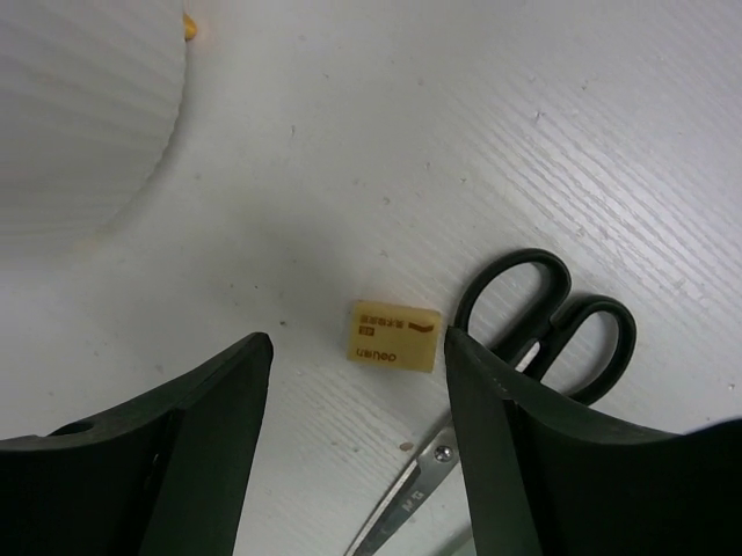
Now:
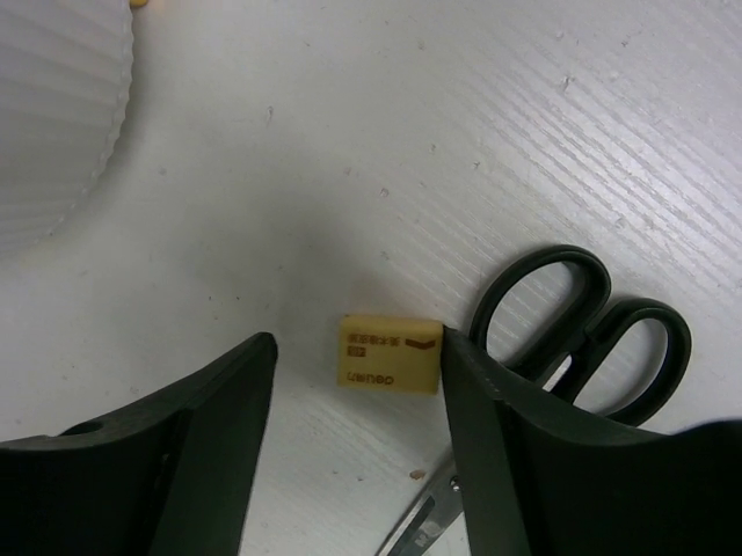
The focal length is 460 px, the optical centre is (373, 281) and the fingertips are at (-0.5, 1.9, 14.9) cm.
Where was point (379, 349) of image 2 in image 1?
[386, 330]
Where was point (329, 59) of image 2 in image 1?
[344, 89]
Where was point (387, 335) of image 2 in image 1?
[394, 318]
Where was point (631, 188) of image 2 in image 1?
[589, 204]
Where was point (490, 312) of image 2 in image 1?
[472, 303]
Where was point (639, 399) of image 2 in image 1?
[596, 380]
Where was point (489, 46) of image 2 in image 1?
[475, 85]
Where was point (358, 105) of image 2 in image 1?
[367, 128]
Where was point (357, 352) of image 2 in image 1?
[367, 331]
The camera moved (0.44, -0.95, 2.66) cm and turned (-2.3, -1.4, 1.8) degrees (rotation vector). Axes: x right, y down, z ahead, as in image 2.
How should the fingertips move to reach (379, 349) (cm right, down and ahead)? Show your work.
Same point in image 1: (386, 330)
Lens distortion: small
Without the rotation = (386, 330) rotated by (2.3, 1.4, -1.8) degrees = (398, 311)
Shift in y = 311 - 349 = -38 px
Pixels from centre = 311 - 281 = 30 px
Depth = (focal length * move down - pixels from centre * move ahead) / shift = (460 * (-0.95) - 30 * 2.66) / (-38) = (-437 - 79.8) / (-38) = -516.8 / (-38) = 13.6 cm
Right of the camera = (x - centre x) * depth / focal length = (379 - 373) * 13.6 / 460 = 0.2 cm
Down from the camera = (y - centre y) * depth / focal length = (349 - 281) * 13.6 / 460 = 2.0 cm
Offset = (right, down, depth) - fingertips = (0.2, 2.0, 13.6) - (-0.5, 1.9, 14.9) = (0.7, 0.1, -1.3) cm
Between the fingers? yes
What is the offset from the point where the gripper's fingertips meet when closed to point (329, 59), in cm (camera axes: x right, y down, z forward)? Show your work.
Same point in image 1: (344, 89)
Lens distortion: small
Without the rotation = (344, 89) rotated by (2.3, 1.4, -1.8) degrees = (348, 68)
Shift in x = 348 - 329 = 19 px
Pixels from centre = 348 - 373 = -25 px
Depth = (focal length * move right - pixels from centre * move ahead) / shift = (460 * 0.44 - (-25) * 2.66) / 19 = (202.4 - (-66.5)) / 19 = 268.9 / 19 = 14.2 cm
Right of the camera = (x - centre x) * depth / focal length = (329 - 373) * 14.2 / 460 = -1.4 cm
Down from the camera = (y - centre y) * depth / focal length = (59 - 281) * 14.2 / 460 = -6.9 cm
Offset = (right, down, depth) - fingertips = (-1.4, -6.9, 14.2) - (-0.5, 1.9, 14.9) = (-0.9, -8.8, -0.7) cm
Between the fingers? no
